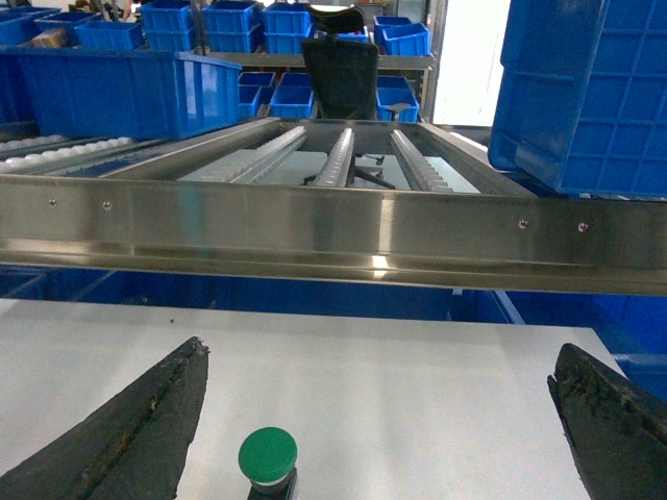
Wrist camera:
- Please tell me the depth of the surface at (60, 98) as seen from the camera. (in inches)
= 34.6
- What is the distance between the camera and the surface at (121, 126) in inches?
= 35.5
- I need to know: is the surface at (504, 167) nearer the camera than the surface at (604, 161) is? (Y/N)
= N
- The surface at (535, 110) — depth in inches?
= 16.4
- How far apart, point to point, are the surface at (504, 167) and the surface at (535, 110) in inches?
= 3.3
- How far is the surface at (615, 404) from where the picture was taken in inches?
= 3.1
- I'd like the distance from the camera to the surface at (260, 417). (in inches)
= 15.0
